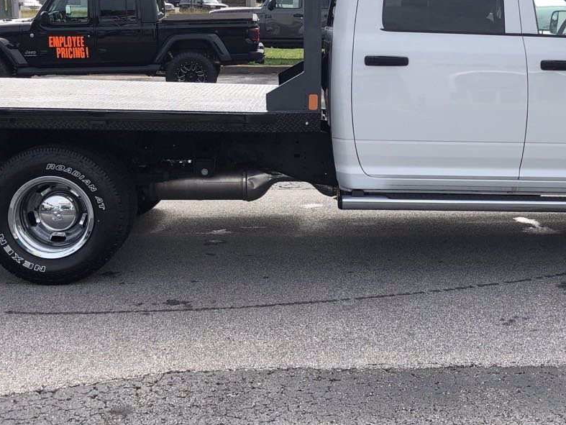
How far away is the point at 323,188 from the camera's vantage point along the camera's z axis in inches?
256

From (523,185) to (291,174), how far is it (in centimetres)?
151

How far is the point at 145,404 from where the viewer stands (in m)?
4.35

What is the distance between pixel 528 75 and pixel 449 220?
83.4 inches

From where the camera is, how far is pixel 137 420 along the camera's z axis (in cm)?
419

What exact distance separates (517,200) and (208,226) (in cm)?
266

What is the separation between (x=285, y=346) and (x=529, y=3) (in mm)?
2734

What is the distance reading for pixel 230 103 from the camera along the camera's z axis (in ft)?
21.3

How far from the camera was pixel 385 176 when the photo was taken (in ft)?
19.9

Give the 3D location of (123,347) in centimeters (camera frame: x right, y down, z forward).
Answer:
(-81, 69, 505)

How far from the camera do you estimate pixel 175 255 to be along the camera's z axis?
679 cm

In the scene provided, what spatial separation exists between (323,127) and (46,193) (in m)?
1.78

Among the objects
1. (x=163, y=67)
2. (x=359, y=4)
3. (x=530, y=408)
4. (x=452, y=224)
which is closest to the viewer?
(x=530, y=408)

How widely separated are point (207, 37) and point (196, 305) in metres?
12.5

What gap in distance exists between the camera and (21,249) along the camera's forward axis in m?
6.11

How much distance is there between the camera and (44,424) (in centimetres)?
416

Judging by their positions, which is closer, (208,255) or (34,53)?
(208,255)

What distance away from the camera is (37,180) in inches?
238

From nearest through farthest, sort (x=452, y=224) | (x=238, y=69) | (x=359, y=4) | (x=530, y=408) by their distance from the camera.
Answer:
(x=530, y=408)
(x=359, y=4)
(x=452, y=224)
(x=238, y=69)

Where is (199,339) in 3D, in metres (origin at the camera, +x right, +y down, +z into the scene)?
(-0.43, 0.66, 5.15)

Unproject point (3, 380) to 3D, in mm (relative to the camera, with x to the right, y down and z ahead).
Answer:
(-1298, 779, 4664)

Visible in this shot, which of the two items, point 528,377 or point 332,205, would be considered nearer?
point 528,377

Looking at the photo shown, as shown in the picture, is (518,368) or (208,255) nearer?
(518,368)
